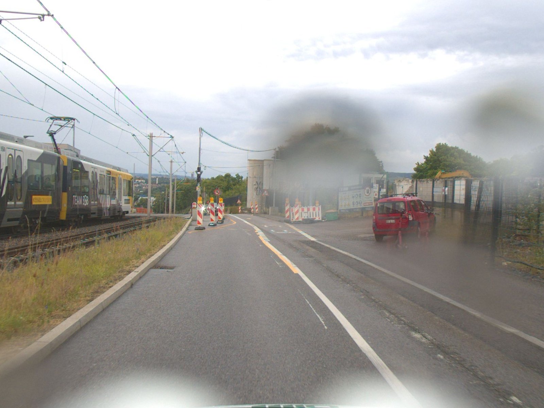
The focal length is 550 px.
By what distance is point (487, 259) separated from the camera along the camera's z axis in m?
14.1

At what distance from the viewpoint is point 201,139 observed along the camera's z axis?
137ft

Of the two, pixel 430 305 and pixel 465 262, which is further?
pixel 465 262

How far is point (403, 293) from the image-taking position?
963cm

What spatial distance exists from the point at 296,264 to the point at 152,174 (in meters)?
39.2

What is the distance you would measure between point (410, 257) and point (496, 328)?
28.1 ft

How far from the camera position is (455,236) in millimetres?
21602

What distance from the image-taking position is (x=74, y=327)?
6295 millimetres

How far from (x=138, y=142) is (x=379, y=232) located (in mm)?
34747

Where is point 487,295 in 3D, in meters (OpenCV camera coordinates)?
(3.85, 1.56, 9.87)

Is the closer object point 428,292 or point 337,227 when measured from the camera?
point 428,292

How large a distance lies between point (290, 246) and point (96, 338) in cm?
1346

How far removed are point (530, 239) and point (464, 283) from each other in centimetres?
941

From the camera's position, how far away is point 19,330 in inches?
233

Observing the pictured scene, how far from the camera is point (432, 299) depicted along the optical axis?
8.99m

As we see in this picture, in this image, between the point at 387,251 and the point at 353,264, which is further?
the point at 387,251

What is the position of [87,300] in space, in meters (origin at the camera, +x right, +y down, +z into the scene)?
(-2.69, 1.34, 7.98)

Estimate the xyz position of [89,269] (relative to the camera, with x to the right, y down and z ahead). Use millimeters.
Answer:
(-3478, 1189, 10451)

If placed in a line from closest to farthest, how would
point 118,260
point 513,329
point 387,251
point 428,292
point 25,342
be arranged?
point 25,342, point 513,329, point 428,292, point 118,260, point 387,251

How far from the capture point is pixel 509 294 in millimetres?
9374

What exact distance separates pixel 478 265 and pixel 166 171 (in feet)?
223

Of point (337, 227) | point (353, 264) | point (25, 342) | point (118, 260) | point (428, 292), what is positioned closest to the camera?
point (25, 342)

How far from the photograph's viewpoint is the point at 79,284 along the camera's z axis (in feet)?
28.5
